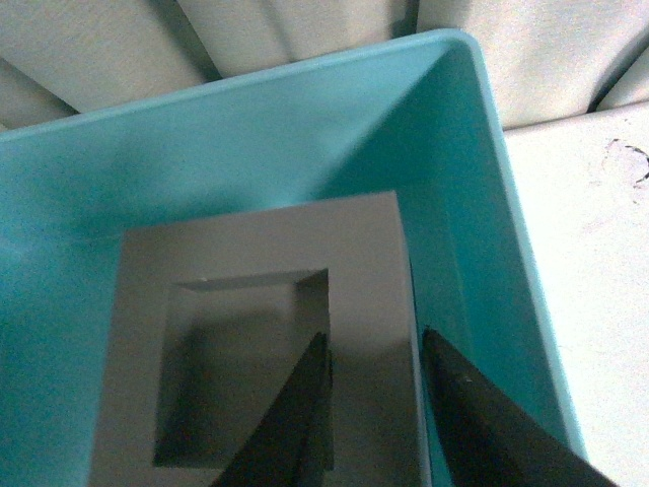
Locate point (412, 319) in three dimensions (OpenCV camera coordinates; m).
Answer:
(0.023, 0.019, 0.107)

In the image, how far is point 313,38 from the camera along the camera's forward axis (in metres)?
0.152

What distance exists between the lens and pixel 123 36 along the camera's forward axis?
0.491 ft

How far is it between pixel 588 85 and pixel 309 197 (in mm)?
163

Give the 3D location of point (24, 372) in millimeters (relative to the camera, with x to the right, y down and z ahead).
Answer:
(-199, 83, 265)

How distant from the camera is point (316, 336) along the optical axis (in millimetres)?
93

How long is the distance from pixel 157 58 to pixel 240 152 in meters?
0.053

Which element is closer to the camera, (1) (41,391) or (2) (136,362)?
(2) (136,362)

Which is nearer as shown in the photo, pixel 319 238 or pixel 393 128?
pixel 319 238

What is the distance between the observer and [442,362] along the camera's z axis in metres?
0.085

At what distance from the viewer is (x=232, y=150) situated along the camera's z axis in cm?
19.4

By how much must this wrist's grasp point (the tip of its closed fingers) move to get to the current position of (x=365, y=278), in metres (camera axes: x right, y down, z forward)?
(0.002, -0.015, 0.002)

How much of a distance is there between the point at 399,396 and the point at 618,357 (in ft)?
0.534

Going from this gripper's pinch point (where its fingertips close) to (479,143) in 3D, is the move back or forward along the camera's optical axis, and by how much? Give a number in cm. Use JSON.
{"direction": "forward", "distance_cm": 4.3}

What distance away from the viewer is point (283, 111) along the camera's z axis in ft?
0.568

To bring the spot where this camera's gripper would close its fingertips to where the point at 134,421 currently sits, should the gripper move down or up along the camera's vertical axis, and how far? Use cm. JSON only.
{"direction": "down", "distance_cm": 2.4}

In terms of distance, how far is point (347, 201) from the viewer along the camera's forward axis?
0.111m

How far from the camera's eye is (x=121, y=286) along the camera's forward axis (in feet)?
0.403

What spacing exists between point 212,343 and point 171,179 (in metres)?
0.123

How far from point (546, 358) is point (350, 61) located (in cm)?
12.1

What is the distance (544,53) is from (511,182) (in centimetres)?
9.9

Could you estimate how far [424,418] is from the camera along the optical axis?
100 mm

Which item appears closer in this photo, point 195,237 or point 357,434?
point 357,434

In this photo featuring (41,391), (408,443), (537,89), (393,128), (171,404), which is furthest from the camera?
(41,391)

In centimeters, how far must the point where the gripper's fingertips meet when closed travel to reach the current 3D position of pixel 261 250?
3.7

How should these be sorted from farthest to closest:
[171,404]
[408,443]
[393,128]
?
[393,128]
[171,404]
[408,443]

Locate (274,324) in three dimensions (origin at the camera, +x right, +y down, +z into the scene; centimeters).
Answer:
(-1.5, 2.2, 11.6)
